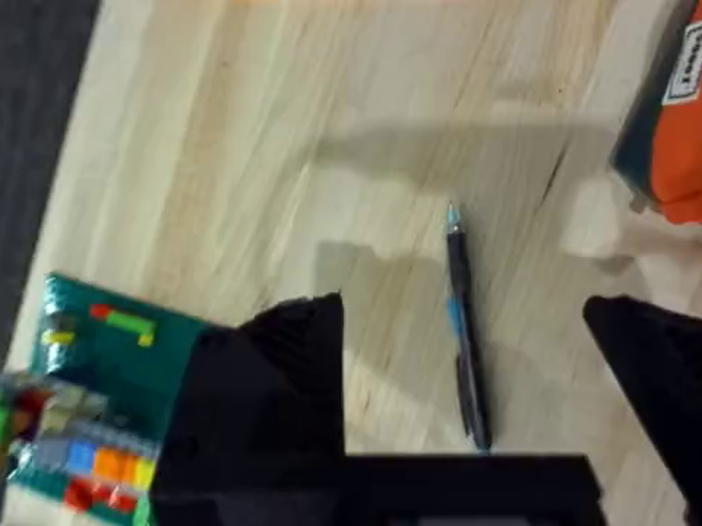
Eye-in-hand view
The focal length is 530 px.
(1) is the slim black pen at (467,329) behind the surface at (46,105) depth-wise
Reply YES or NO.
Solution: NO.
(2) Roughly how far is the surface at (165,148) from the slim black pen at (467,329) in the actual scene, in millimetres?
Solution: About 228 mm.
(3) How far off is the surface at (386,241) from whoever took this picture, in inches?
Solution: About 12.8 in.
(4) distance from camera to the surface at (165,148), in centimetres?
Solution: About 35.5 cm.
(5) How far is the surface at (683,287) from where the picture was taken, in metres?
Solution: About 0.293 m.
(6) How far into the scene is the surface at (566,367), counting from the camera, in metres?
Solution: About 0.307 m.
